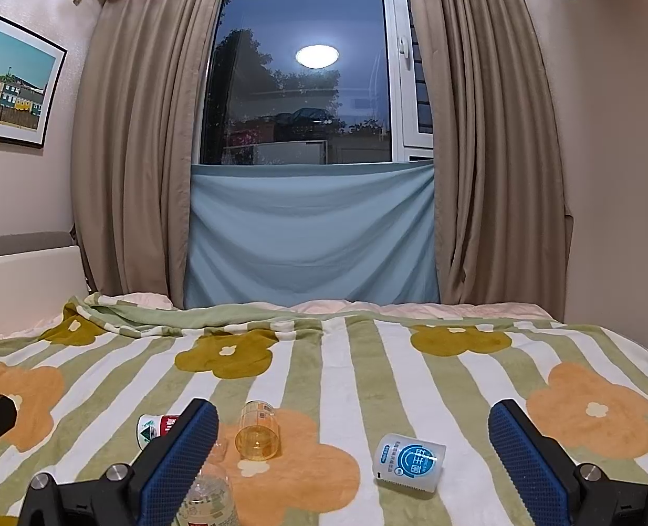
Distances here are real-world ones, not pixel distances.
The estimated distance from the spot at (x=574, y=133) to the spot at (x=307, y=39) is 123 cm.
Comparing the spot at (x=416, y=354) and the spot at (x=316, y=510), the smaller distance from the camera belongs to the spot at (x=316, y=510).
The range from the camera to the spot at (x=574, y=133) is 91 cm.
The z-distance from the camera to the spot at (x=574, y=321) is 97 cm.
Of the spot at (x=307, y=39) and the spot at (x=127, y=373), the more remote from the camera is the spot at (x=307, y=39).
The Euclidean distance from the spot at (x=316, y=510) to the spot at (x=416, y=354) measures 42 cm.
